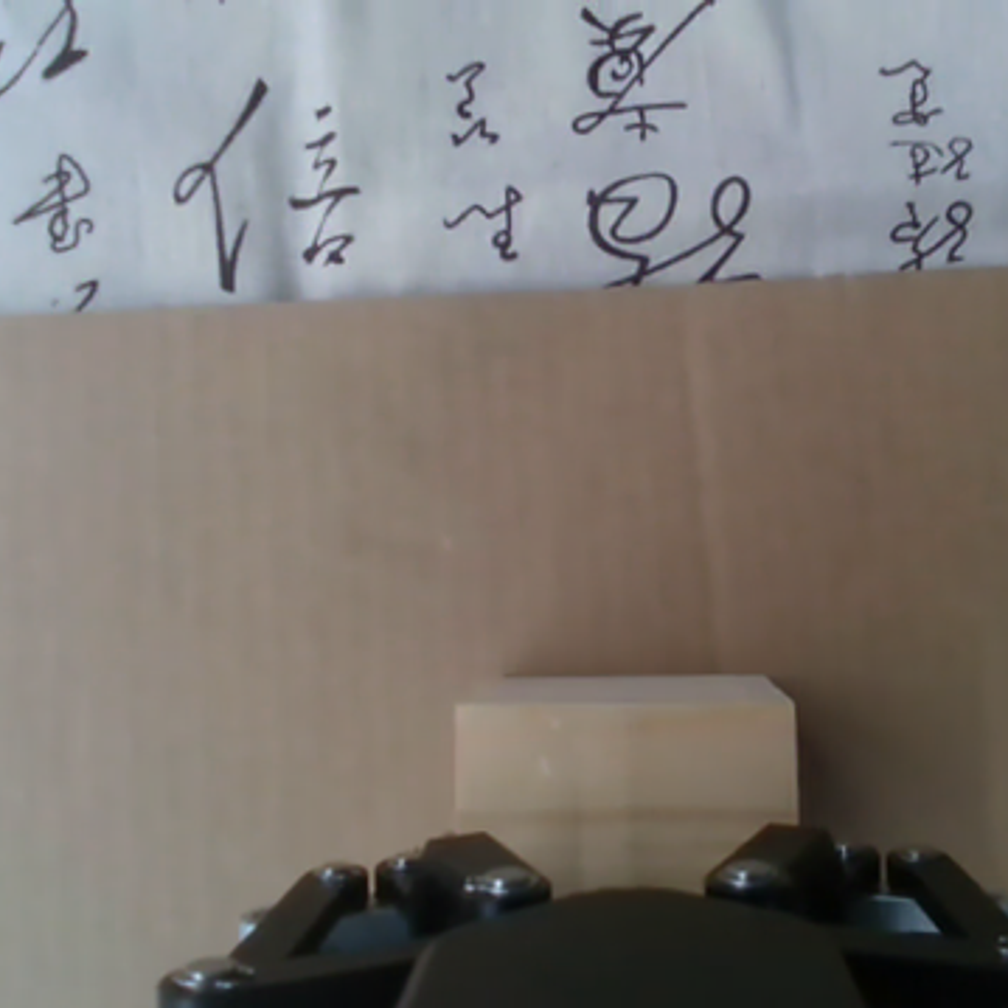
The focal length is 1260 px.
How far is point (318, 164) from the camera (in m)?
0.298
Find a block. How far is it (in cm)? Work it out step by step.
Location: (627, 773)
Edges: (456, 786), (796, 786)
Size in the image = 796 - 456 = 340 px
Real size ≈ 5.1 cm
Depth = focal length · real size / size in the image = 1260 · 5.1 / 340 = 18.9 cm
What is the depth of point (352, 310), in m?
0.293
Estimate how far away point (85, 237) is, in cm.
29.3
